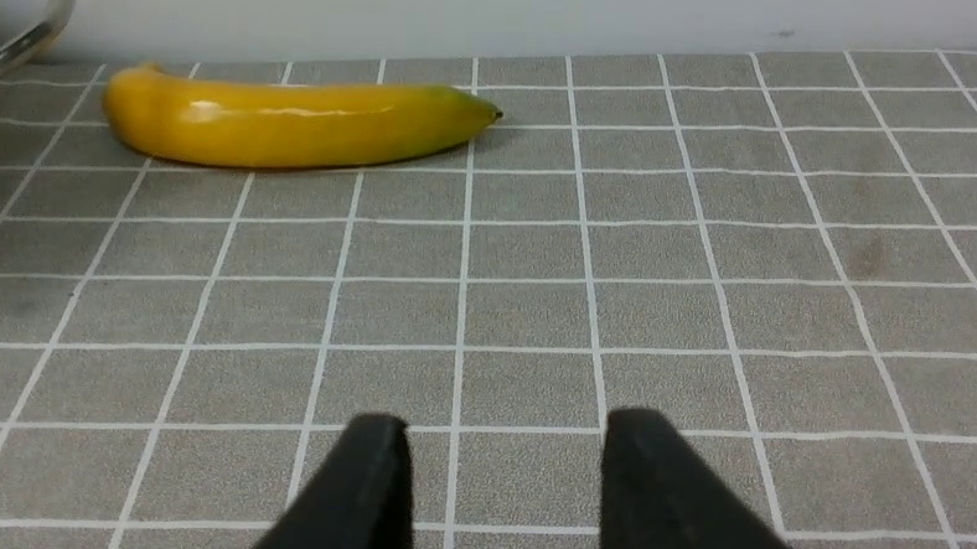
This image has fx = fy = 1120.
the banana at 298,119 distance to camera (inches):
18.8
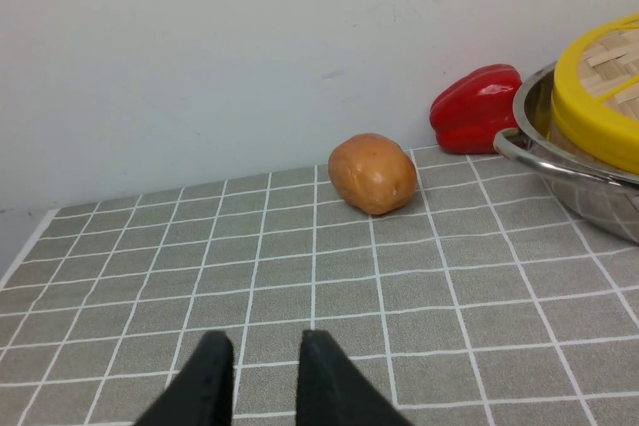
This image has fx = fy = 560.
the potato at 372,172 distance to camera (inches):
18.0
